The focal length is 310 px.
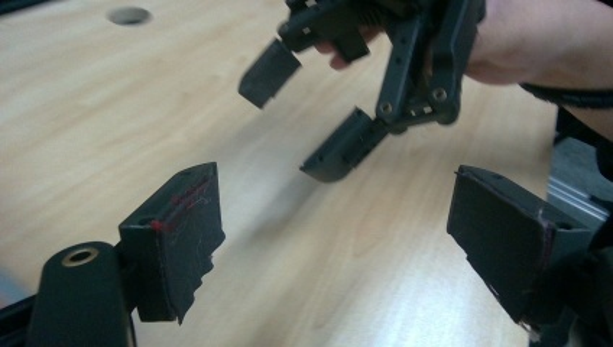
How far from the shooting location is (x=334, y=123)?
0.323 metres

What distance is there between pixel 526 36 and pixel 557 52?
0.033 metres

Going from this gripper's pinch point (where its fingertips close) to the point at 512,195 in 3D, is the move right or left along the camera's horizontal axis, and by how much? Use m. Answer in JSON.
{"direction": "right", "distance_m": 0.041}

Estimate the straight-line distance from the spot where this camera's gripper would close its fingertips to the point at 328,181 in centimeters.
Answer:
4.0

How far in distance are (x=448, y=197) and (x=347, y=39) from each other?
0.165 metres

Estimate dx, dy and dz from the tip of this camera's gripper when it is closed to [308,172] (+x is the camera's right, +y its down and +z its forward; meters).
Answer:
(-0.009, -0.008, 0.035)

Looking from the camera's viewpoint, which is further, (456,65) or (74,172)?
(74,172)

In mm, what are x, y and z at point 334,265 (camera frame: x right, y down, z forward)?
(20, 66, 226)

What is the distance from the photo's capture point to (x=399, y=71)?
5.51 inches

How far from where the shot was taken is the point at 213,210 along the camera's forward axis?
8.9 centimetres

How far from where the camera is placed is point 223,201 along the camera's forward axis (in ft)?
0.813

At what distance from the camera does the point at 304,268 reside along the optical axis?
0.727ft

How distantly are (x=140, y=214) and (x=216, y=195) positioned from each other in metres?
0.026

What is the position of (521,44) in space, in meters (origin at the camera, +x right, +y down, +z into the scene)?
(0.120, -0.073, 0.175)

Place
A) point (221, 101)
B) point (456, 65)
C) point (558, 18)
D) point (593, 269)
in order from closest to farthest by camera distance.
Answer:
point (593, 269)
point (456, 65)
point (558, 18)
point (221, 101)

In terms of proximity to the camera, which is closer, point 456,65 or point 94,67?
point 456,65

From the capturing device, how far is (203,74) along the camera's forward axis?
344 millimetres

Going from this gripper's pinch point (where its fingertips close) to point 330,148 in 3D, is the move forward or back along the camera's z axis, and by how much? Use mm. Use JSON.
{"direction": "forward", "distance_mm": 31}

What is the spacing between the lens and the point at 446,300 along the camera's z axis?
0.720 feet

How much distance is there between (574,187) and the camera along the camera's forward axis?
4.175 feet

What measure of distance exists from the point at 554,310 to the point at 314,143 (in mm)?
244

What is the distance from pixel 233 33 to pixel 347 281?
1.115 feet

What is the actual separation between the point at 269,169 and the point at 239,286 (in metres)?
0.103

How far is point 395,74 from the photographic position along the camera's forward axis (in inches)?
5.55

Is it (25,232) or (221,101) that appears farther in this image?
(221,101)

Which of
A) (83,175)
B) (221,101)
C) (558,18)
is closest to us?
(558,18)

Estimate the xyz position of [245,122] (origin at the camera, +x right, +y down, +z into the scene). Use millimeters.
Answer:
(-60, -50, 306)
